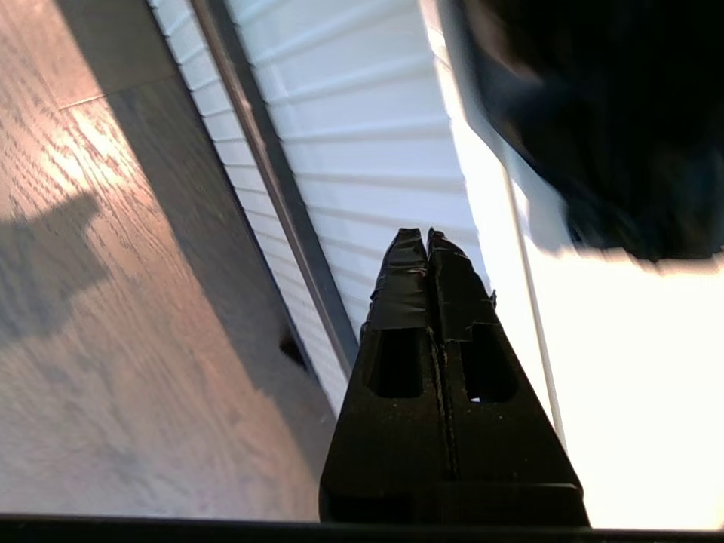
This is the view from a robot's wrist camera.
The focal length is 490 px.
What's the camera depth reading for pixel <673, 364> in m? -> about 0.295 m
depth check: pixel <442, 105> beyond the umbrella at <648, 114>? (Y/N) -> Y
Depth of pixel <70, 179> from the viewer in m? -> about 0.466 m
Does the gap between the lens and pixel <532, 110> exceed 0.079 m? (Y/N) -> Y
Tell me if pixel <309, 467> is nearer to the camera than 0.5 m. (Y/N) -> N
